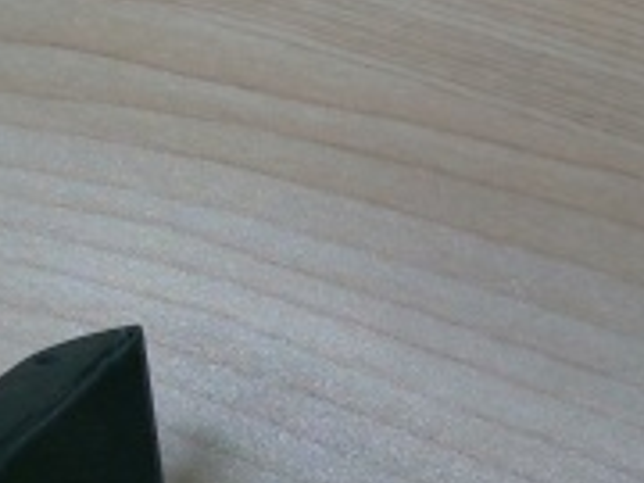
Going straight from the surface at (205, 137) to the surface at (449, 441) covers 6.2 cm.
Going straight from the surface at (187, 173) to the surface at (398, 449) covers 5.5 cm.
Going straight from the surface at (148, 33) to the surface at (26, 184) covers 3.3 cm.
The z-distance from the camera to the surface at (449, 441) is 9.7 cm.
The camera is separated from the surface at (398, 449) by 9.8 cm.
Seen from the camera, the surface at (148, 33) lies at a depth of 14.2 cm.
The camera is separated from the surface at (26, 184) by 12.9 cm.
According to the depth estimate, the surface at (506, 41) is 13.0 cm from the camera.
